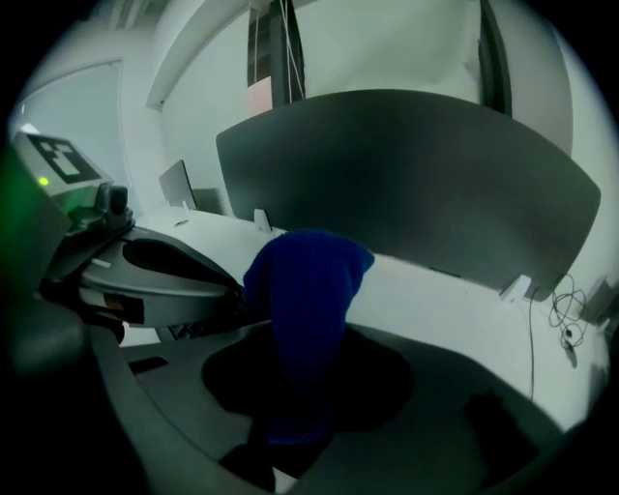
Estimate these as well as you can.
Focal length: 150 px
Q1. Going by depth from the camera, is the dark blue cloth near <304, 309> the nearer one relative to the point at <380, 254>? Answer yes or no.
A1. Yes.

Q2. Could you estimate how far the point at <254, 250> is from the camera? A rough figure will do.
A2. About 30 cm.

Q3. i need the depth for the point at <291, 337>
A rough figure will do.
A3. 6 cm from the camera.

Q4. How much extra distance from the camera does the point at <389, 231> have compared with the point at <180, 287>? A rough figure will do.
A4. Estimated 14 cm.

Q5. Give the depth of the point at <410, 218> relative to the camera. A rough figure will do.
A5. It's 18 cm away.

